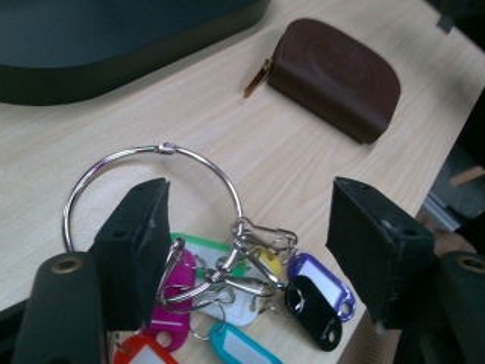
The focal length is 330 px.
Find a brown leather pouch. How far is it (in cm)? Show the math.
Location: (323, 70)
Edges: (273, 55), (395, 104)
Size in pixels = √((395 - 273)² + (104 - 55)²) = 131 px
Real size ≈ 10.4 cm
Distance = focal length · real size / size in pixels = 330 · 10.4 / 131 = 26.2 cm
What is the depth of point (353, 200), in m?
0.087
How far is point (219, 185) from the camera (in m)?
0.201
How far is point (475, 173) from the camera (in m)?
1.355
